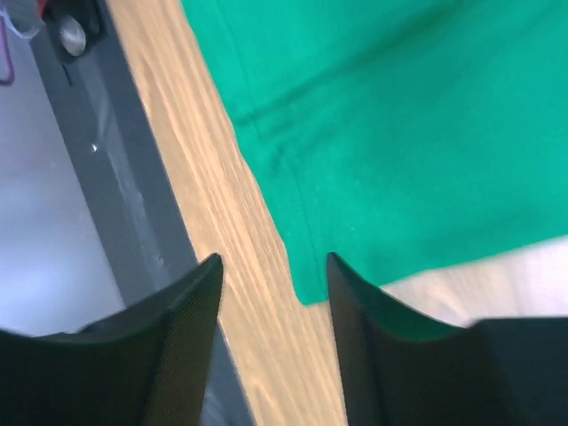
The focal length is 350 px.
Measured in 3D, the distance from the dark rail seen at 133,204 to the point at 131,192 is 0.5 in.
Measured in 3D, the distance from the point at 307,183 to the point at 495,90 is 4.8 in.
Measured in 3D, the distance from the point at 513,287 to the point at 430,219 is 2.3 in.
Measured in 3D, the distance from the point at 508,30 to the point at 119,127 is 11.9 in.
